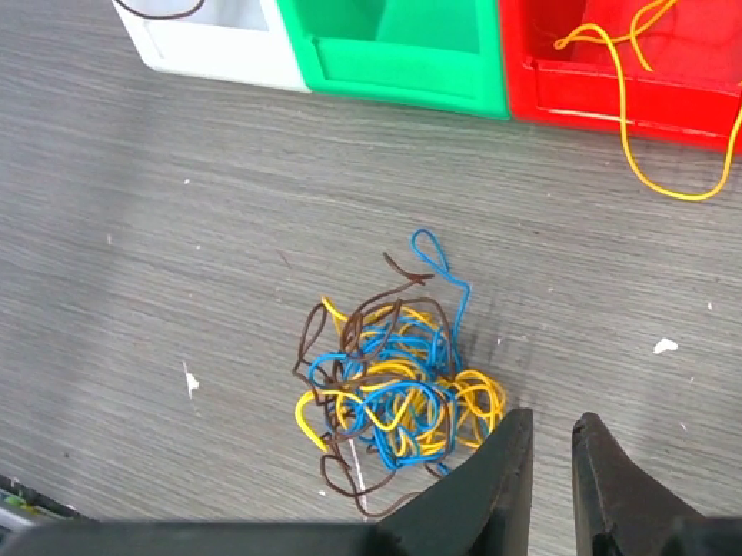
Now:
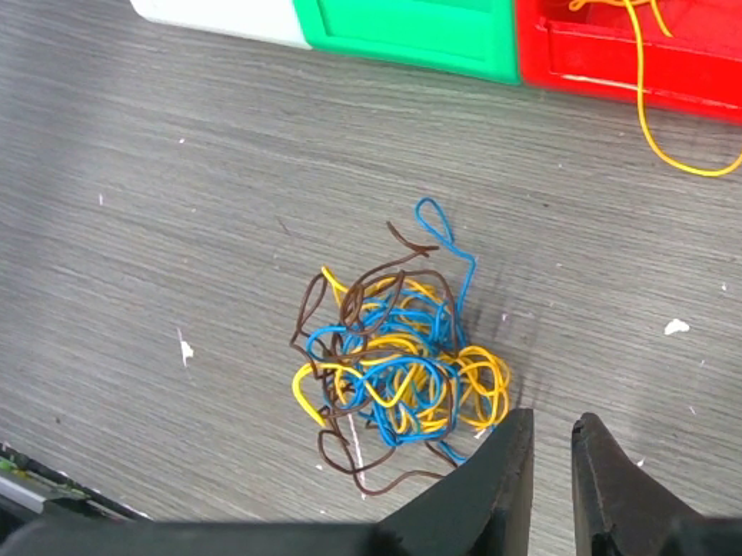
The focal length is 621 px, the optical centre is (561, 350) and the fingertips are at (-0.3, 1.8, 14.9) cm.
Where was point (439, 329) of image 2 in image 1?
[436, 354]
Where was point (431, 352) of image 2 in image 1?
[428, 376]
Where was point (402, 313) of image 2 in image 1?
[400, 340]
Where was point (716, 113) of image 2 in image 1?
[697, 141]
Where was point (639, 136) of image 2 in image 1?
[624, 164]
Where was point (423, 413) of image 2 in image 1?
[422, 436]
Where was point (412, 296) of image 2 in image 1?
[410, 323]
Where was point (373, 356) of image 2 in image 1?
[373, 382]
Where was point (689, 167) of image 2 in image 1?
[673, 193]
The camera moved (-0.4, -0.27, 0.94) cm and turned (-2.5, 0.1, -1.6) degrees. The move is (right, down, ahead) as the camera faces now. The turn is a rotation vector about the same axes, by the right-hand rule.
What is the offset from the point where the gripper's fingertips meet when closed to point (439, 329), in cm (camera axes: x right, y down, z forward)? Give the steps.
In image 1: (436, 354)
Lens distortion: small
Without the rotation = (436, 354) rotated by (2.5, -0.1, 1.6) degrees = (435, 323)
Disparity in y = 323 − 329 = -6 px, too small to triangulate
Depth ≈ 27.2 cm
Right of the camera = (x − centre x) × depth / focal length = (439 − 561) × 27.2 / 621 = -5.3 cm
Down from the camera = (y − centre y) × depth / focal length = (329 − 350) × 27.2 / 621 = -0.9 cm
From the fingertips = (right, down, depth) − fingertips = (-5.3, -0.9, 27.2) − (-0.3, 1.8, 14.9) = (-5.0, -2.7, 12.3) cm
Is that point where the fingertips would close? no
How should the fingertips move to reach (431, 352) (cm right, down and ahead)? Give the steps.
In image 1: (428, 376)
Lens distortion: small
Without the rotation = (428, 376) rotated by (2.5, -0.1, 1.6) degrees = (427, 345)
Disparity in y = 345 − 352 = -7 px, too small to triangulate
Depth ≈ 27.9 cm
Right of the camera = (x − centre x) × depth / focal length = (431 − 561) × 27.9 / 621 = -5.8 cm
Down from the camera = (y − centre y) × depth / focal length = (352 − 350) × 27.9 / 621 = 0.1 cm
From the fingertips = (right, down, depth) − fingertips = (-5.8, 0.1, 27.9) − (-0.3, 1.8, 14.9) = (-5.5, -1.7, 13.0) cm
Is that point where the fingertips would close? no
